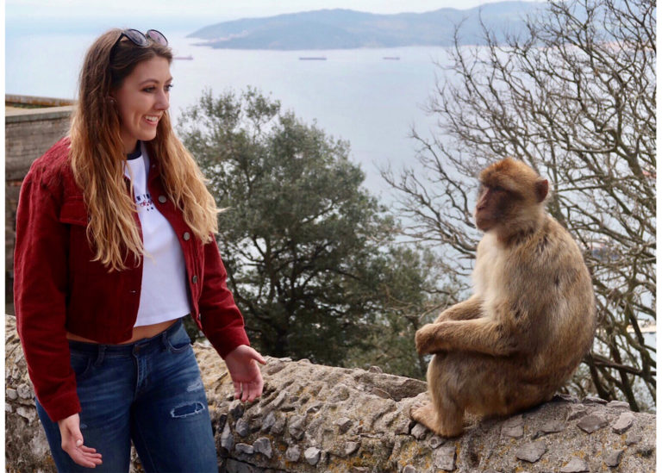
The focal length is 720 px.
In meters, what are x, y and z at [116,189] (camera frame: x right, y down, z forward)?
(-0.62, -0.14, 2.08)

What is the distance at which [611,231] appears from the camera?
9.59 meters

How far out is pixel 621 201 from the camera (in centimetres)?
991

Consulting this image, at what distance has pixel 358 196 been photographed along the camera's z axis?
14.8 metres

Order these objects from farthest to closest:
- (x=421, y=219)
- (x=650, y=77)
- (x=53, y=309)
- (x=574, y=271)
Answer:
(x=421, y=219) → (x=650, y=77) → (x=574, y=271) → (x=53, y=309)

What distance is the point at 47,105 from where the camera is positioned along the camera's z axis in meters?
15.3

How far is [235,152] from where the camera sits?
49.3ft

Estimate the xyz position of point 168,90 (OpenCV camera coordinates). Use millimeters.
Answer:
(-502, -450, 2223)

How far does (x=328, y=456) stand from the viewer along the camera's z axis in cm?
267

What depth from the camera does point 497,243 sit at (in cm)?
286

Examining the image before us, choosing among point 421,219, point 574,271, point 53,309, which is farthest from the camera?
point 421,219

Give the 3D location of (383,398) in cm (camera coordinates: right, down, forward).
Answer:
(21, 65, 287)

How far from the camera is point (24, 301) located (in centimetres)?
201

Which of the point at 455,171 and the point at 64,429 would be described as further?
the point at 455,171

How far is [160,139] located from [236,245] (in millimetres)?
12477

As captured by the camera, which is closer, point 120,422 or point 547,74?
point 120,422

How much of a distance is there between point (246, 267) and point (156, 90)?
1351cm

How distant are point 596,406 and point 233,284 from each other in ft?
41.2

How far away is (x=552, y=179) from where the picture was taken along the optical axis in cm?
984

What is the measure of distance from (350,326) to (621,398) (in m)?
5.59

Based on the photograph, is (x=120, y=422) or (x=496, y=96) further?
(x=496, y=96)

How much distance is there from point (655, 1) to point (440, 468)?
8.11 m

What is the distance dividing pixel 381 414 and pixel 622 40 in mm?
8642
